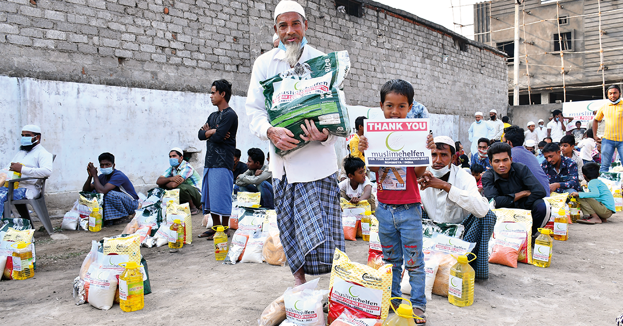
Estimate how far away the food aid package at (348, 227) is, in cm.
468.4
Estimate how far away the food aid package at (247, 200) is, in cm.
491.0
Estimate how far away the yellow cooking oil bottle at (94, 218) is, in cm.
558.6
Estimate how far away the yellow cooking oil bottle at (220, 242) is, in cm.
402.3
